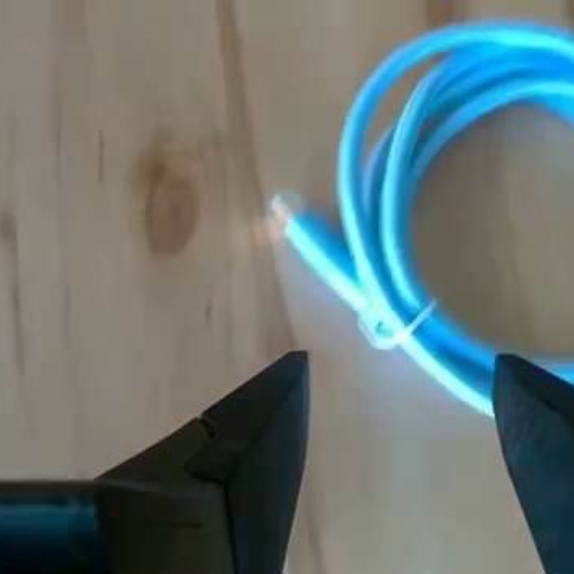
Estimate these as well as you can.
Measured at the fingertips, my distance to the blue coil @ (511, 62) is 4.9 in.
